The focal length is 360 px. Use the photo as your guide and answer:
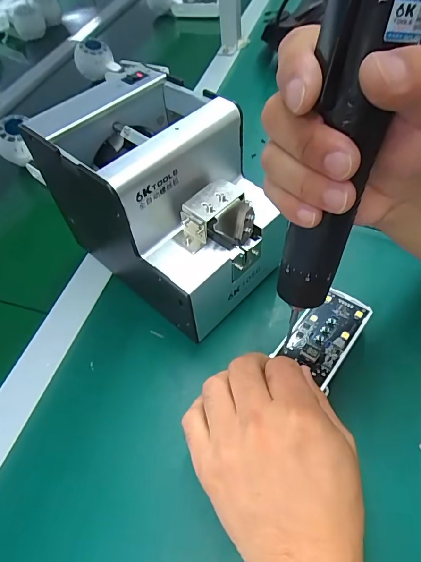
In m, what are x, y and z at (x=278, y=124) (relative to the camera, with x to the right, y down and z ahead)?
(0.032, -0.074, 0.174)

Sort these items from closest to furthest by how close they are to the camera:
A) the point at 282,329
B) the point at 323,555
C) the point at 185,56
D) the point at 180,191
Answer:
the point at 323,555
the point at 180,191
the point at 282,329
the point at 185,56

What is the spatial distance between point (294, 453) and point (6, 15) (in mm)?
978

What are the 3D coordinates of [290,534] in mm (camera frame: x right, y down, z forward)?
(38, 121, 174)

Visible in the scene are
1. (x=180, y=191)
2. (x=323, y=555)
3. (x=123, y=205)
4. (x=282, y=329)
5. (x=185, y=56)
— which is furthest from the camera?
(x=185, y=56)

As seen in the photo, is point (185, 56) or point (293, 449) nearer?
point (293, 449)

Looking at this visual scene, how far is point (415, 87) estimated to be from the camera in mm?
135

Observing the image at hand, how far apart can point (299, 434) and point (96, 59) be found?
64.6 centimetres

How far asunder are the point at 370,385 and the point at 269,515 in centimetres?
17.0

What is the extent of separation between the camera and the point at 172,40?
0.849m

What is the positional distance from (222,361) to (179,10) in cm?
79.2

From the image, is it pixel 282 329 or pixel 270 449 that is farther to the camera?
pixel 282 329

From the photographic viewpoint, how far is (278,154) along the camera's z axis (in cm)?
18.3

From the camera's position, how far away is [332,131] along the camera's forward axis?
16.3 cm

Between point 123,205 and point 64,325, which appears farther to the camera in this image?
point 64,325

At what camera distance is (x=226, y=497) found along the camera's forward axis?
191 mm

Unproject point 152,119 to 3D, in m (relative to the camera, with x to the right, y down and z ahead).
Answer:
(-0.052, -0.144, 0.325)

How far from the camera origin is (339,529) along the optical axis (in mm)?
173

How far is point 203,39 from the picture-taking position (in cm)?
82.3

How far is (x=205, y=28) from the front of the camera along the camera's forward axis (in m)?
0.787

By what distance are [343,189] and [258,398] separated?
0.118m

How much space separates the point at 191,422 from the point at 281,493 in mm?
67

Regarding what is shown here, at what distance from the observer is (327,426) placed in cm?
18.6
